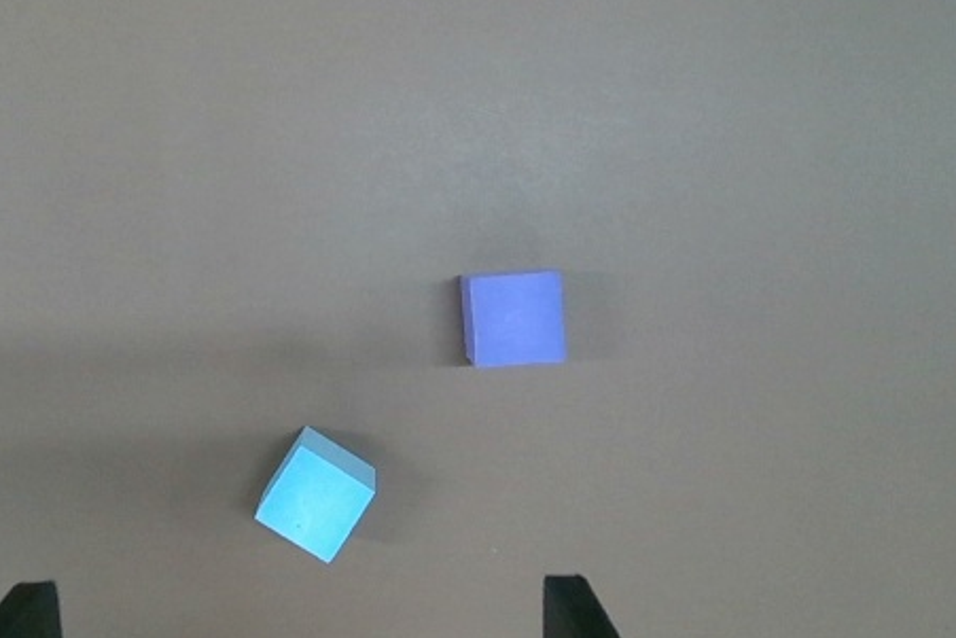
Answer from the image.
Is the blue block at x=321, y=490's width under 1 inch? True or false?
False
